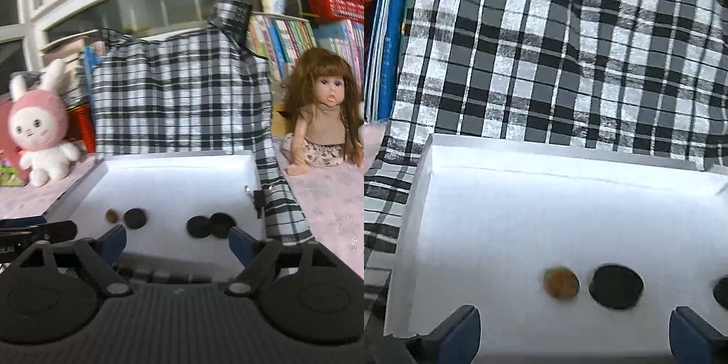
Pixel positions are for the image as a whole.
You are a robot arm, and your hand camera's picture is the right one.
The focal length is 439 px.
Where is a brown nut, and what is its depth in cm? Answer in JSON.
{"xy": [560, 284], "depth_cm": 26.4}
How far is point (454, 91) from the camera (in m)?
0.388
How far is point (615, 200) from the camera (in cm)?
38.6
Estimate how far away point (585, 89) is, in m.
0.426
